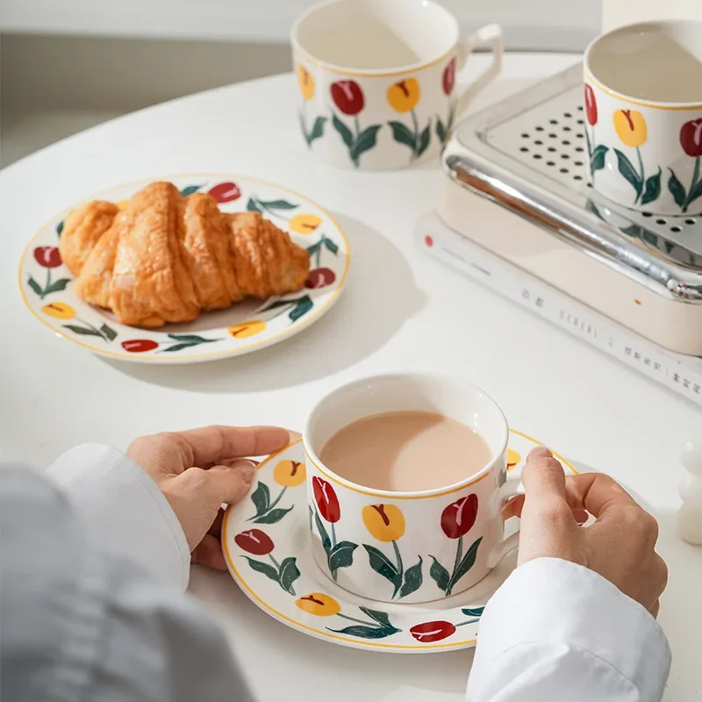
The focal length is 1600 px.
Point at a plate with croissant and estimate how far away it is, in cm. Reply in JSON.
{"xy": [185, 268], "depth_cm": 80.7}
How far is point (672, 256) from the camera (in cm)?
74.1
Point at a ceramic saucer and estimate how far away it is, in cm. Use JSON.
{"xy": [322, 601], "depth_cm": 63.6}
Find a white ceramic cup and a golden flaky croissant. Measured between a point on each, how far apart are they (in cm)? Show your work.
White ceramic cup: at (408, 520), depth ≈ 61.6 cm
Golden flaky croissant: at (176, 256), depth ≈ 80.8 cm
Offset across the image ≈ 15.7 cm
Depth offset = 80.8 - 61.6 = 19.2 cm
Distance = √(offset across the image² + depth offset²) = √(15.7² + 19.2²) = 24.8 cm
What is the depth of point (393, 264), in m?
0.88
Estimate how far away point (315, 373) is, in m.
0.79
